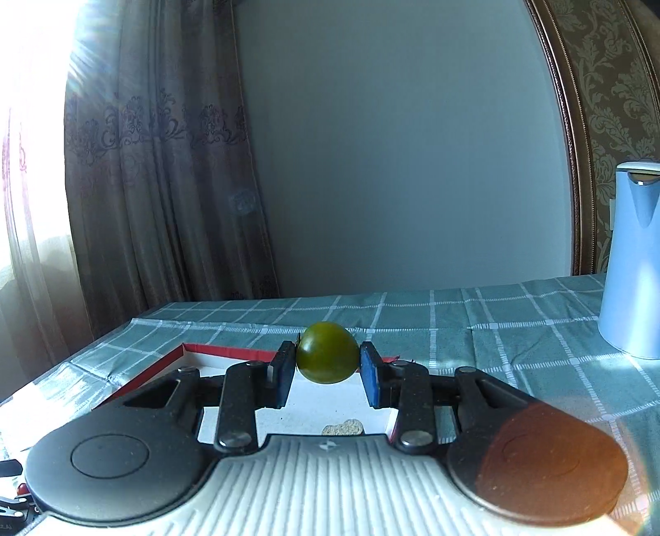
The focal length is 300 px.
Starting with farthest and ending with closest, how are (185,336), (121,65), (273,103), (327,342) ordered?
(273,103) → (121,65) → (185,336) → (327,342)

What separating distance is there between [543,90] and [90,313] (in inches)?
60.50

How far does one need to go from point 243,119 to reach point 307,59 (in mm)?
404

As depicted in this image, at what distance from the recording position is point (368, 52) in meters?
0.909

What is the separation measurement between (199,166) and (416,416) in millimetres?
1265

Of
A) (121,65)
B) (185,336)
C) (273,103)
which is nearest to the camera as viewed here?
(185,336)

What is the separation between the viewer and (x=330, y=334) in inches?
5.24

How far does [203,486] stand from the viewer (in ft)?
0.137

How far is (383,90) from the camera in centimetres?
93.5

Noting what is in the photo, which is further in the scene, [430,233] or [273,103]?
[273,103]

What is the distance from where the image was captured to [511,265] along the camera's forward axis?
89.1 centimetres

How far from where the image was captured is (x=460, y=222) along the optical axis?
37.43 inches

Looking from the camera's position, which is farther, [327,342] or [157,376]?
[157,376]

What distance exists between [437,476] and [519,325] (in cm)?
41.2

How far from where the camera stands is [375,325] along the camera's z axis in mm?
464

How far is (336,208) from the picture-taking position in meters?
1.182

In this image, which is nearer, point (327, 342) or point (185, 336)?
point (327, 342)

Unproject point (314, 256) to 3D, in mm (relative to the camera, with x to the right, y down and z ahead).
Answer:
(-49, -77, 1303)

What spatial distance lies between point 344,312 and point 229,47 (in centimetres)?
139.8

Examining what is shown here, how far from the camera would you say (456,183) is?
0.916 meters

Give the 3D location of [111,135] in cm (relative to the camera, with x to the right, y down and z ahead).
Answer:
(-70.8, -46.1, 76.5)

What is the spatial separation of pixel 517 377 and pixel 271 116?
4.262ft

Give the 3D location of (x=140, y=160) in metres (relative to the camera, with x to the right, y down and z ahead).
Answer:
(-0.594, -0.366, 0.816)
